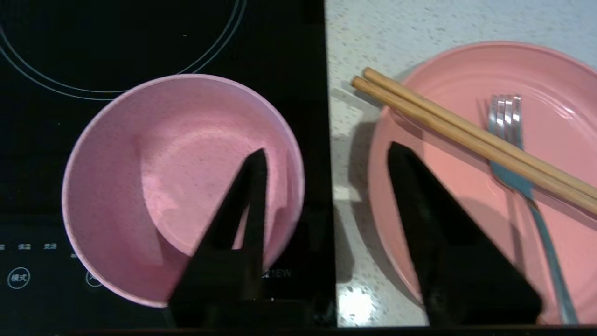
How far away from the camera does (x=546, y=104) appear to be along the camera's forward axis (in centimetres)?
20.8

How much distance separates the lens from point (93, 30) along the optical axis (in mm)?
228

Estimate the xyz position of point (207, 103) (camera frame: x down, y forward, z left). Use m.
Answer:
(-0.042, 0.182, 0.054)

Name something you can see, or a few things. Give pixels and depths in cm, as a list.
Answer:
- fork [506, 116]: 20.5 cm
- black cooktop [140, 38]: 22.6 cm
- pink bowl [154, 178]: 19.6 cm
- speckled counter [420, 23]: 23.5 cm
- pink plate [447, 94]: 21.2 cm

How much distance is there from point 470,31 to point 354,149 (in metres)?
0.14

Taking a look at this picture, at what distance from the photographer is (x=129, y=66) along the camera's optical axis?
22.1cm

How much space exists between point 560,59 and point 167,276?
0.931 ft

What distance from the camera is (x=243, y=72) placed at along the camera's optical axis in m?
0.22

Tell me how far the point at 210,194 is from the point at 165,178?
1.25 inches

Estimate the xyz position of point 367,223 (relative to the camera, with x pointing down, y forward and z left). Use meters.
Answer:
(0.033, 0.197, -0.046)

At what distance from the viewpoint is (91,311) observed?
18.1 centimetres

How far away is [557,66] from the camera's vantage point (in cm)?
20.2

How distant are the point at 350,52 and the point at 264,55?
0.07 meters

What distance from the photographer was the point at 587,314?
0.18 m

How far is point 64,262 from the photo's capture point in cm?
18.9
